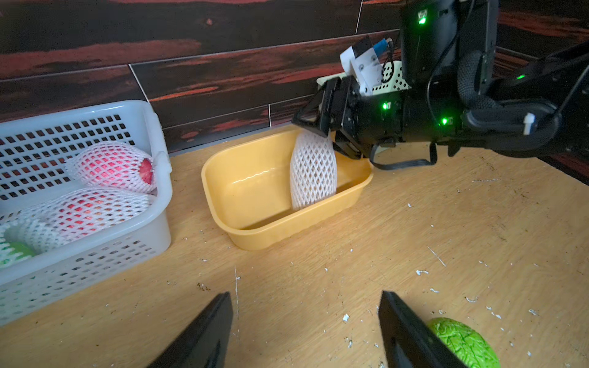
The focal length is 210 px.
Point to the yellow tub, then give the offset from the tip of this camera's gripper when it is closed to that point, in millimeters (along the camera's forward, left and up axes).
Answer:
(254, 197), offset (248, 78, 32)

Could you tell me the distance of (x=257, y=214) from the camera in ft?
1.056

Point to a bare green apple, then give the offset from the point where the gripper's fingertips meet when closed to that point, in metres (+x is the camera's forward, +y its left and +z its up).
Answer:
(461, 343), offset (0.080, -0.136, -0.075)

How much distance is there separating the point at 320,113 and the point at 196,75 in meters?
0.268

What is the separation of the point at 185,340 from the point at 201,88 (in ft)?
1.365

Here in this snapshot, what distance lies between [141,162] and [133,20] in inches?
7.35

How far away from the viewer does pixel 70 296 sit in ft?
0.798

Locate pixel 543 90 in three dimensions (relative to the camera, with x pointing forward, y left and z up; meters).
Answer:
(0.140, -0.164, 0.061)

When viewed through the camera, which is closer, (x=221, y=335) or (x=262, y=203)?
(x=221, y=335)

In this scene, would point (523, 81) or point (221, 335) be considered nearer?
point (221, 335)

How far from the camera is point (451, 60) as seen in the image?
0.534 ft

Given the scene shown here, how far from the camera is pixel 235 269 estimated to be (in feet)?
0.887

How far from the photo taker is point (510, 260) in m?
0.296

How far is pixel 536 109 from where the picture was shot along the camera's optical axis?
13.4 centimetres

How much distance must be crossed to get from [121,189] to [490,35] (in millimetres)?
403

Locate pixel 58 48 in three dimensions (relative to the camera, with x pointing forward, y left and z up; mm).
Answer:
(273, 322, 171)

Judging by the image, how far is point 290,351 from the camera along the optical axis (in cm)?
21.9

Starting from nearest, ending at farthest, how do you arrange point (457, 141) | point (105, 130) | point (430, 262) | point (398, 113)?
point (457, 141) → point (398, 113) → point (430, 262) → point (105, 130)

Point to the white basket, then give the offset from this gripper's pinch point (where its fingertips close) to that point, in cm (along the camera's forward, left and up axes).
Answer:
(152, 128), offset (19.0, 20.7, 12.6)

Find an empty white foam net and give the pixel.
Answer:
(313, 173)

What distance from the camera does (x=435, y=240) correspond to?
312 millimetres
